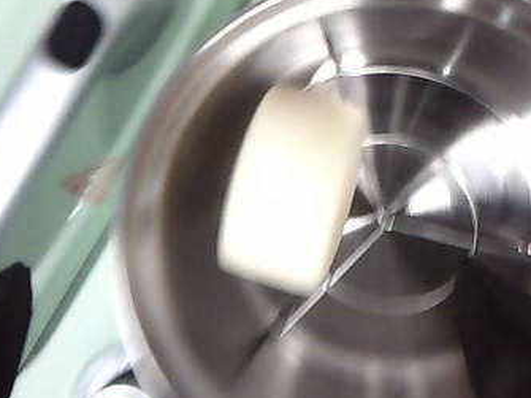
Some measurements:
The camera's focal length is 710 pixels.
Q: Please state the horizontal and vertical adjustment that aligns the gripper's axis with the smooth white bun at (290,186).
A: 1.3 cm to the right / 2.0 cm down
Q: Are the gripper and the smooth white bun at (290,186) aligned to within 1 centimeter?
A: no
